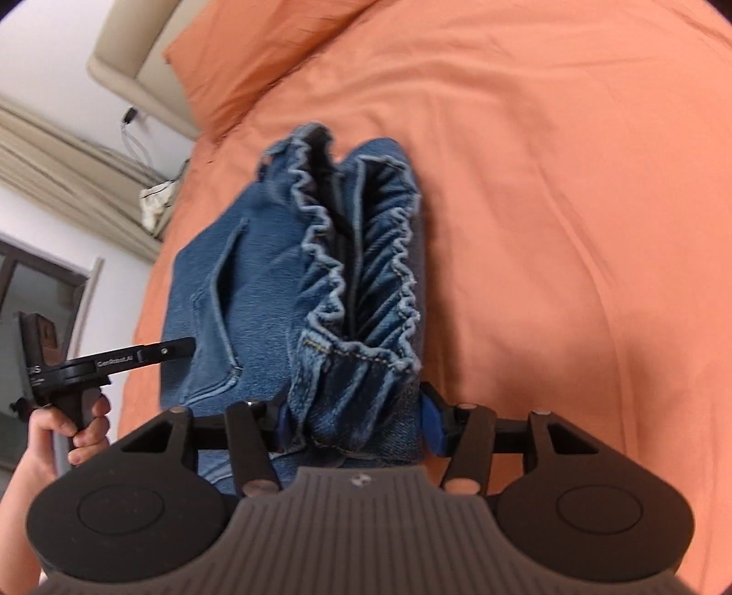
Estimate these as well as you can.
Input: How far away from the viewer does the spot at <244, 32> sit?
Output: 0.465 meters
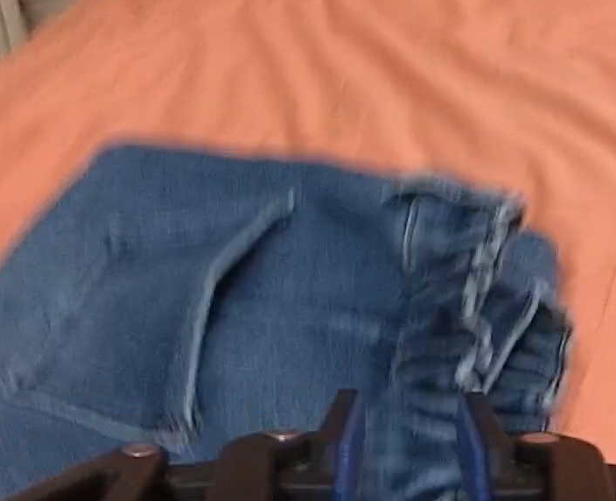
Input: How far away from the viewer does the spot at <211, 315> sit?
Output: 0.266 meters
